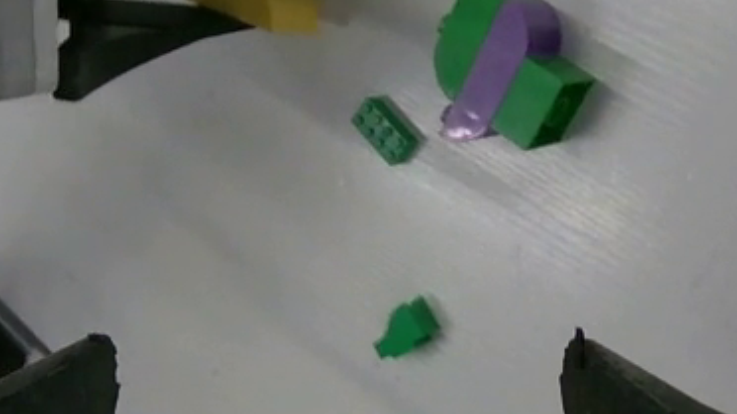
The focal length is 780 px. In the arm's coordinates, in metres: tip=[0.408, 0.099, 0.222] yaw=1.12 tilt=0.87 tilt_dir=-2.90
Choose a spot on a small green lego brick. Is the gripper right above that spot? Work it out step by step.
Small green lego brick: at (381, 123)
Spot straight below the gripper: (671, 205)
Gap right in the image ≈ -0.136 m
Gap up in the image ≈ 0.026 m
Image right, in the arm's axes = (cos(yaw), sin(yaw)) = (cos(1.12), sin(1.12)) = (0.436, 0.900)
Image up, in the arm's axes = (-sin(yaw), cos(yaw)) = (-0.900, 0.436)
Move = gap right * image right + gap up * image up = -0.136 * (0.436, 0.900) + 0.026 * (-0.900, 0.436) = (-0.083, -0.111) m
Target = tip + move = (0.408, 0.099) + (-0.083, -0.111) = (0.325, -0.012) m
Distance to move = sqrt((-0.083)^2 + (-0.111)^2) = 0.139 m
Lined up (within 0.02 m)? 0.139 >= 0.02, so no
